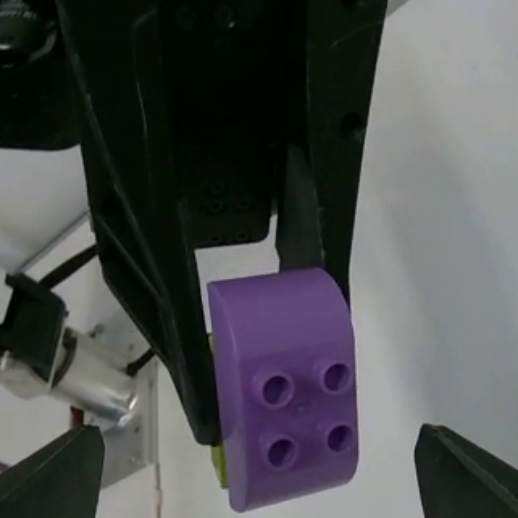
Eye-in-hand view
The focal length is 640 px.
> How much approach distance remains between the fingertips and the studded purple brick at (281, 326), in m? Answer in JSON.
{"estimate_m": 0.025}
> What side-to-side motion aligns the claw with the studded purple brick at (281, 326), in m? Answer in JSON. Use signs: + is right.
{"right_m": 0.006}
